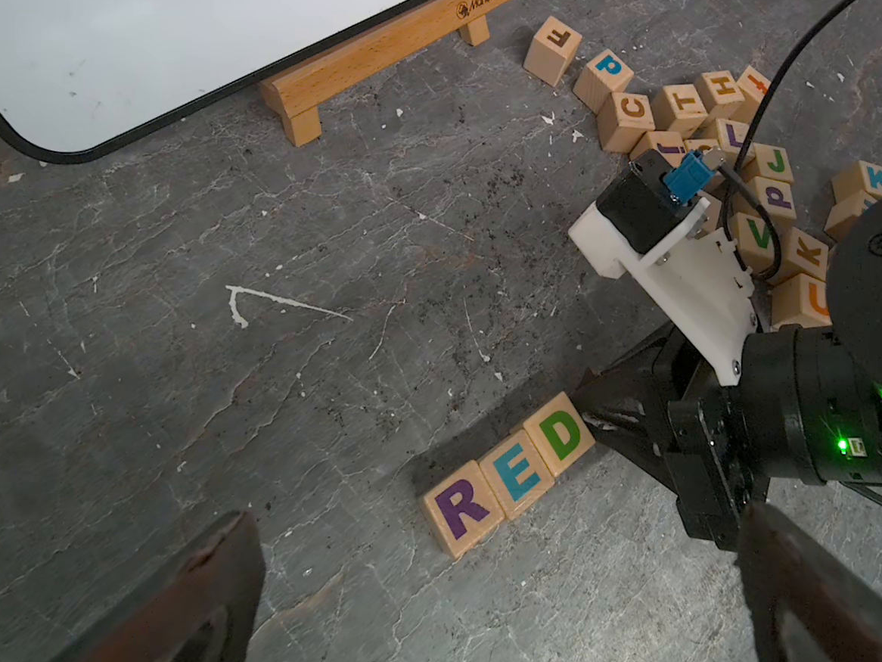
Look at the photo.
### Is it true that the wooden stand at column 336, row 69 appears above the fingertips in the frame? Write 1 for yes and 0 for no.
1

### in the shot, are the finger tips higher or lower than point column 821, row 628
higher

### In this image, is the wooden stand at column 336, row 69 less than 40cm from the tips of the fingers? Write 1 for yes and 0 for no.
1

